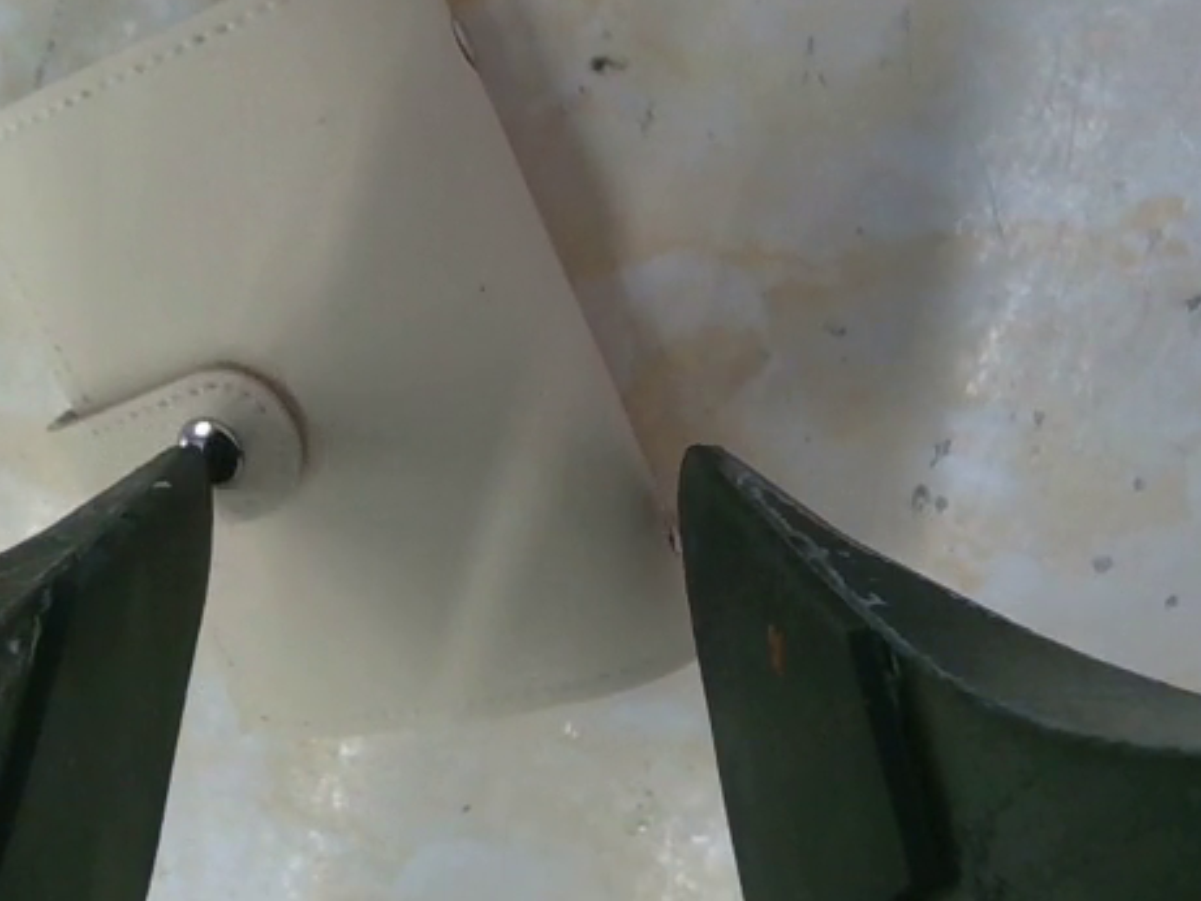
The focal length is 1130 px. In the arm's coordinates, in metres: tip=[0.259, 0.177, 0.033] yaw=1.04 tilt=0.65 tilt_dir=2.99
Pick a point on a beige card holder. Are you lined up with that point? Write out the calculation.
Beige card holder: pixel (248, 199)
Going straight down, the gripper lands at: (465, 437)
Error right in the picture ≈ -0.030 m
Error up in the picture ≈ 0.033 m
Picture right, in the arm's axes = (cos(yaw), sin(yaw)) = (cos(1.04), sin(1.04)) = (0.506, 0.862)
Picture up, in the arm's axes = (-sin(yaw), cos(yaw)) = (-0.862, 0.506)
Move = error right · picture right + error up · picture up = -0.030 · (0.506, 0.862) + 0.033 · (-0.862, 0.506) = (-0.044, -0.009) m
New position = tip + move = (0.259, 0.177) + (-0.044, -0.009) = (0.215, 0.168) m
Distance to move = √((-0.044)² + (-0.009)²) = 0.045 m
Lined up (within 0.02 m)? 0.045 ≥ 0.02, so no
